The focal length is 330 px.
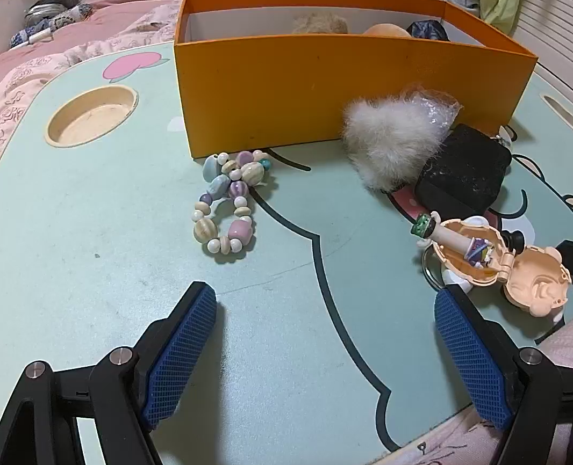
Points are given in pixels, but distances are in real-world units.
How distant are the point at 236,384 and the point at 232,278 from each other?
4.4 cm

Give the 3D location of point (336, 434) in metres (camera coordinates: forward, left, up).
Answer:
(0.097, -0.015, -0.069)

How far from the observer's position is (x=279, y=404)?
104mm

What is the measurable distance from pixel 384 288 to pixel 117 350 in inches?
4.04

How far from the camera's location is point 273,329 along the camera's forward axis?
0.121 m

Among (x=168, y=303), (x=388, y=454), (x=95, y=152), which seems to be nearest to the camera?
(x=388, y=454)

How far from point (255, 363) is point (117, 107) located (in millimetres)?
216

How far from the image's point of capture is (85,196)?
15.8 centimetres

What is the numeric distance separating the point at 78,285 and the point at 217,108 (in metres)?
0.107

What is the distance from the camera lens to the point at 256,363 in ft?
0.370

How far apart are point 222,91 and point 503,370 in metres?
0.153

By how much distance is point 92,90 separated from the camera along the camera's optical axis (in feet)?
0.737

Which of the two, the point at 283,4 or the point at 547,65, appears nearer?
the point at 283,4

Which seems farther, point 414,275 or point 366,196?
point 366,196

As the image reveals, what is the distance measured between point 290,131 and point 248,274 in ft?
0.272

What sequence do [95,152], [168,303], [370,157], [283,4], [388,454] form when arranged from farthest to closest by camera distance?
[283,4] → [95,152] → [370,157] → [168,303] → [388,454]

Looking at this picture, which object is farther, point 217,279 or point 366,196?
point 366,196

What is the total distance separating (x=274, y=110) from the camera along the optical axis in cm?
15.9

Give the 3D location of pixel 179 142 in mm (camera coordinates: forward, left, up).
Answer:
(186, 65, 52)

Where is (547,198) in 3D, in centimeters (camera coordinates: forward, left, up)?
(16.8, -17.1, 1.9)

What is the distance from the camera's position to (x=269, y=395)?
0.346 ft

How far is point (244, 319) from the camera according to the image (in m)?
0.123

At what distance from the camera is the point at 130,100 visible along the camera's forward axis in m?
0.220
